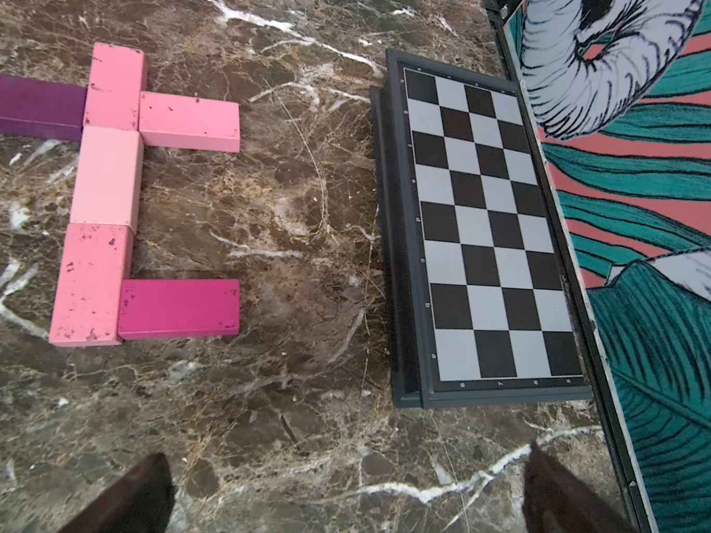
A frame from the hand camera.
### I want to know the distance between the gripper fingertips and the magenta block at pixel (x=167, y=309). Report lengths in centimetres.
14.0 cm.

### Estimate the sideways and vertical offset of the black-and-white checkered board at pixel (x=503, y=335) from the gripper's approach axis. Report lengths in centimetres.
Right 10.2 cm / down 5.0 cm.

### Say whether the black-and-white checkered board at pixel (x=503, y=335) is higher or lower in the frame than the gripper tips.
Higher.

